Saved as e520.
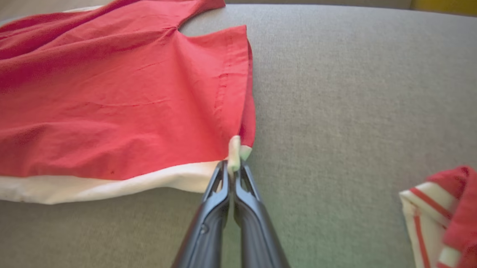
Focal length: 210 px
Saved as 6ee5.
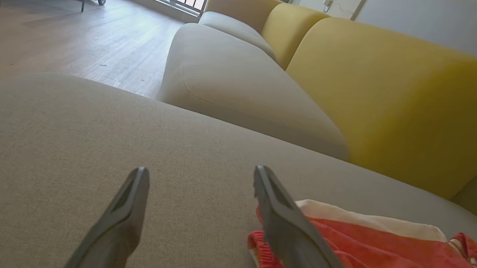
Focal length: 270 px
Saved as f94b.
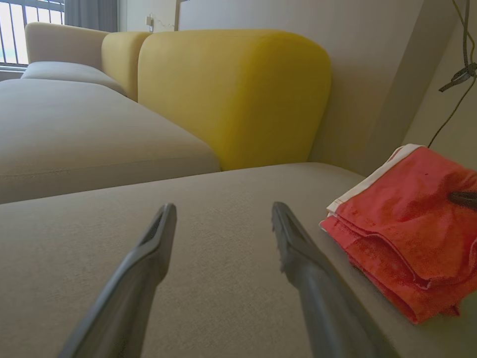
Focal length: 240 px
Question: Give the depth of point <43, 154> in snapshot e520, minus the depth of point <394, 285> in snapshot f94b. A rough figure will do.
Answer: -4 in.

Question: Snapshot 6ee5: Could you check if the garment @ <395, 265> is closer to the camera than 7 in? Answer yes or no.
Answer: No.

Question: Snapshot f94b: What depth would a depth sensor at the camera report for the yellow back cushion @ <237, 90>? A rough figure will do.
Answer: 27 in.

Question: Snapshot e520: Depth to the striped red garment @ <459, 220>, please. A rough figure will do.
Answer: 4 in.

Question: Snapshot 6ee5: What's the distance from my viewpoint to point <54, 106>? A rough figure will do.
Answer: 13 in.

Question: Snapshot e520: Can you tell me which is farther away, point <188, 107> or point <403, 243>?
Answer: Point <188, 107>.

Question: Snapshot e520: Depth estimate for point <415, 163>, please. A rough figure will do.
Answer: 6 in.

